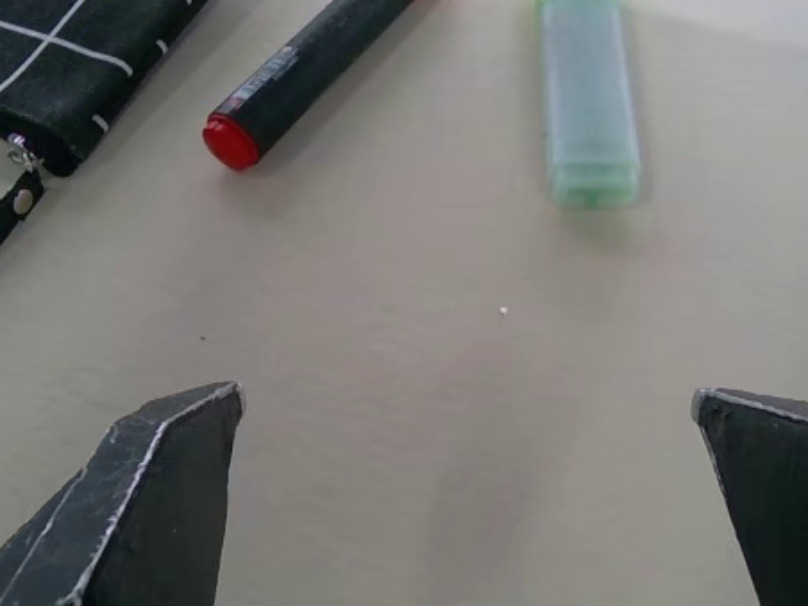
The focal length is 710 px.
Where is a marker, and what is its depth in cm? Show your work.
Location: (328, 42)
Opposite edges: (312, 21), (353, 63)
Span in pixels = √((353 - 312)² + (63 - 21)²) = 59 px
Physical span ≈ 1.9 cm
Depth = focal length × physical span / span in pixels = 710 × 1.9 / 59 = 22.9 cm
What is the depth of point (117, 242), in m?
0.203
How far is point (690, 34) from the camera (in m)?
0.246
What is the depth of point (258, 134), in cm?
21.0
